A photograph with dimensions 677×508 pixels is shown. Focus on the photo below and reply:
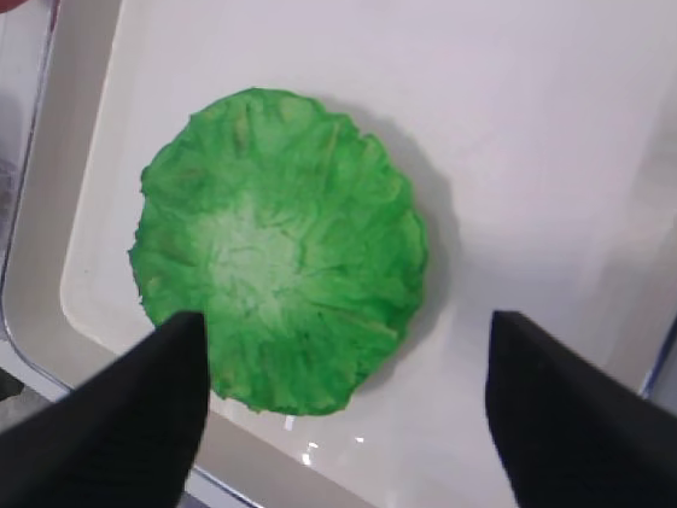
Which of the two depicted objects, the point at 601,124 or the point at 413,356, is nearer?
the point at 601,124

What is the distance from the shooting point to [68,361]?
0.276 metres

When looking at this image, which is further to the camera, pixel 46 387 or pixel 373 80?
pixel 46 387

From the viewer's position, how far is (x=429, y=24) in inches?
7.97

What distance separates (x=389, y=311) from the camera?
0.640 feet

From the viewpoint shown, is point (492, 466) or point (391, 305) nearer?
point (391, 305)

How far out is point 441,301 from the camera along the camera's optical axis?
21.7 cm

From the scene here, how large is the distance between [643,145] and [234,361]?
6.10 inches

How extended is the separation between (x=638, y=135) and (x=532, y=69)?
3.9 cm

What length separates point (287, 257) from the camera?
20.3cm

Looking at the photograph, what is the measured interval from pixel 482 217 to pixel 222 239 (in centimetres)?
9.2

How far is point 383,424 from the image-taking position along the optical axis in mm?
236

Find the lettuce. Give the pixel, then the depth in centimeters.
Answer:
(279, 249), 20.4 centimeters

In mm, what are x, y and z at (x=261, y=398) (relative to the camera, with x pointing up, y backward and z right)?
(-52, -214, -28)

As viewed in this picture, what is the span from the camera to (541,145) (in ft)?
0.637

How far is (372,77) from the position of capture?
0.702 ft

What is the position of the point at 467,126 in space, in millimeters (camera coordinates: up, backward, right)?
(45, -203, 45)

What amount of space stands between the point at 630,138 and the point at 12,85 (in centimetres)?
27.8
